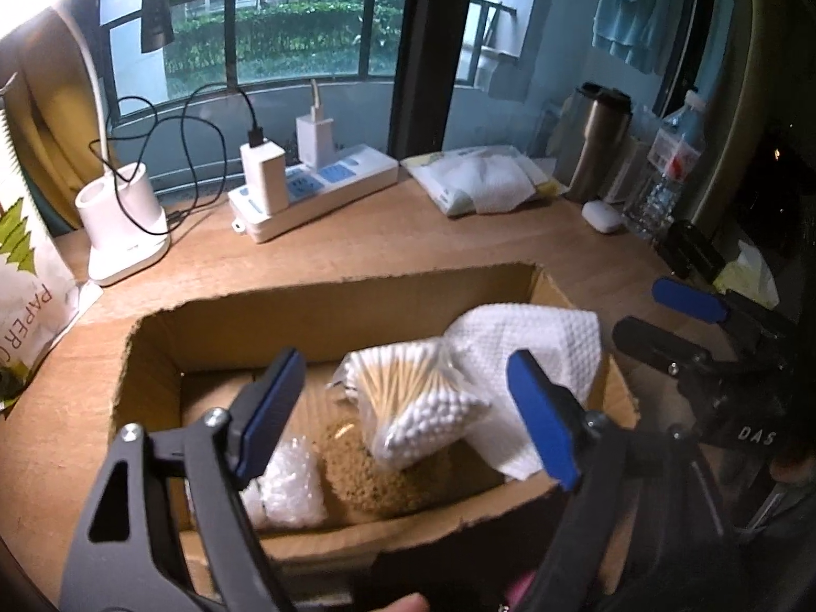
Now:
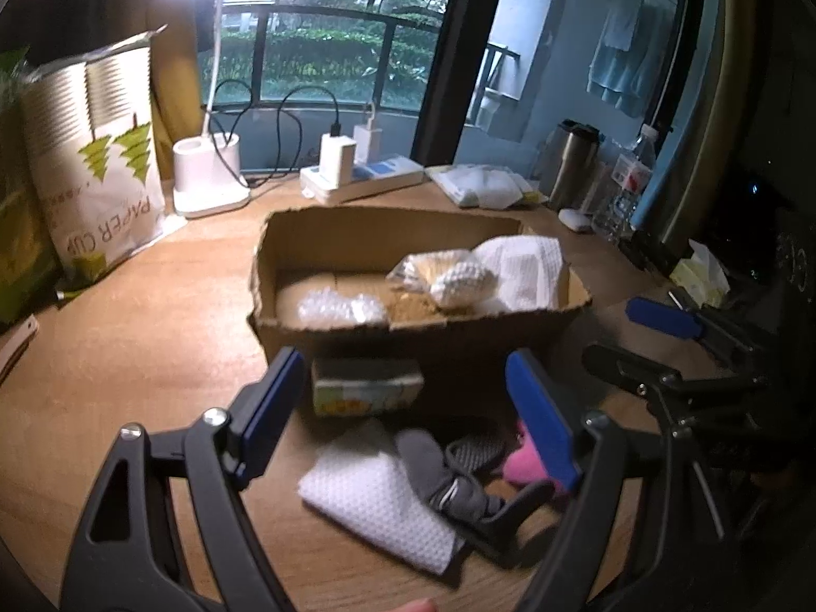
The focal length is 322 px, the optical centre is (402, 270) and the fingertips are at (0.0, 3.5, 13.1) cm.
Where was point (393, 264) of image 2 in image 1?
[337, 358]
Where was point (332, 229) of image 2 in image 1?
[234, 319]
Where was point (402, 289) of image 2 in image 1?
[347, 404]
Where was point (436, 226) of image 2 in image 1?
[397, 293]
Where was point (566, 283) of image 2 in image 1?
[602, 383]
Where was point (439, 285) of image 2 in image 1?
[383, 450]
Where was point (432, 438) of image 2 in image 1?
out of view
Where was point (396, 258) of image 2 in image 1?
[339, 345]
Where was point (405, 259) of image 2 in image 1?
[347, 359]
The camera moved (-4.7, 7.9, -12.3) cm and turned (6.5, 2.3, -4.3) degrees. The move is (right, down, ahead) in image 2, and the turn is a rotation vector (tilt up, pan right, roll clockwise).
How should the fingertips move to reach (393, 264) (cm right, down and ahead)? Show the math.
Same point in image 1: (337, 358)
Lens distortion: small
With the camera's turn undone = (337, 358) rotated by (-6.5, -2.3, 4.3) degrees = (313, 394)
Shift in y = 394 - 264 = 130 px
Pixels from centre = 394 - 270 = 124 px
Depth = (focal length × move down - pixels from centre × move ahead) / shift = (322 × 7.9 - 124 × (-12.3)) / 130 = (2543.8 - (-1525.2)) / 130 = 4069 / 130 = 31.3 cm
Right of the camera = (x - centre x) × depth / focal length = (393 - 402) × 31.3 / 322 = -0.9 cm
Down from the camera = (y - centre y) × depth / focal length = (264 - 270) × 31.3 / 322 = -0.6 cm
Offset = (right, down, depth) - fingertips = (-0.9, -0.6, 31.3) - (0.0, 3.5, 13.1) = (-0.9, -4.1, 18.2) cm
Between the fingers? no
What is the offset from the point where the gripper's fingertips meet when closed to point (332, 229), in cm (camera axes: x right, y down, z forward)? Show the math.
Same point in image 1: (234, 319)
Lens distortion: too large to triangulate
Depth by eye ≈ 28.2 cm
Right of the camera ≈ -6.3 cm
Down from the camera ≈ -3.7 cm
Offset = (right, down, depth) - fingertips = (-6.3, -3.7, 28.2) - (0.0, 3.5, 13.1) = (-6.3, -7.2, 15.1) cm
Between the fingers? no
